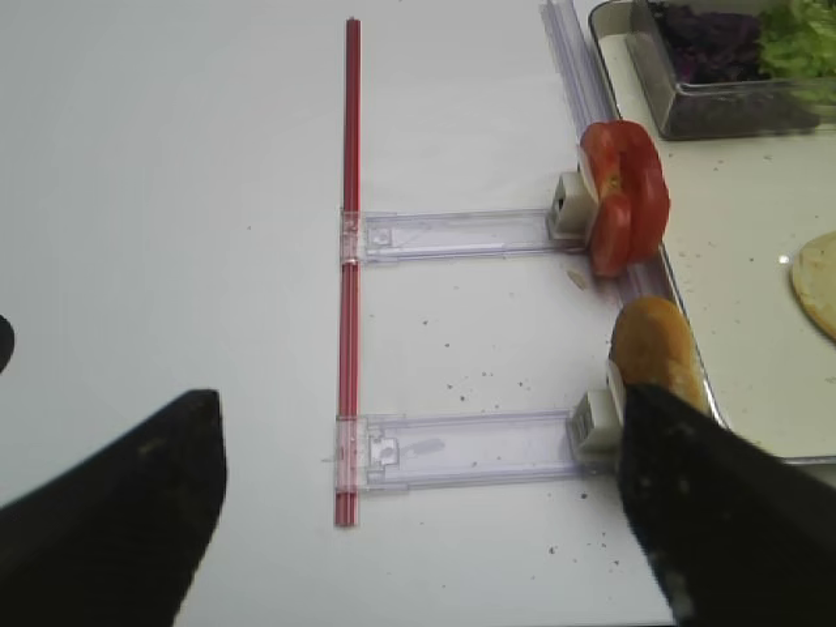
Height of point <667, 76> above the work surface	3.8 cm
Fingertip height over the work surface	20.9 cm
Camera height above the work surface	32.6 cm
